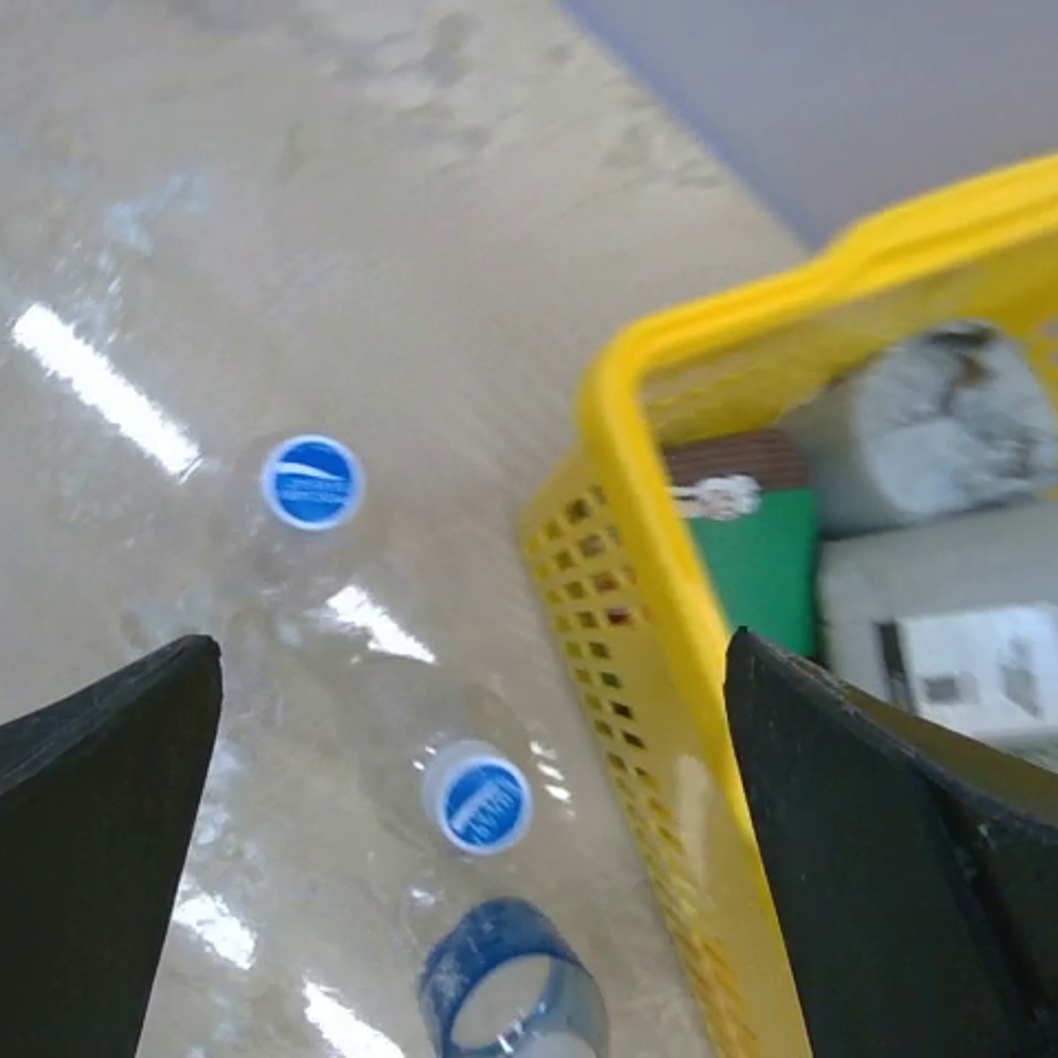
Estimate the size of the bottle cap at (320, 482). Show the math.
Actual span ≈ 3.0 cm
Edge pixels: (261, 482), (364, 482)
Span in the image = 364 − 261 = 103 px
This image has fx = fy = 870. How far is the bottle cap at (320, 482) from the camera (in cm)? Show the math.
Distance from the camera = focal length × actual span / span in the image = 870 × 3.0 / 103 = 25.3 cm
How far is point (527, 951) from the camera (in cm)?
32.0
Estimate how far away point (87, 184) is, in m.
0.456
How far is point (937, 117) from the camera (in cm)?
43.7
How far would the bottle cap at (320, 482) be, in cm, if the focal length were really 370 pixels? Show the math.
Distance from the camera = focal length × actual span / span in the image = 370 × 3.0 / 103 = 10.8 cm
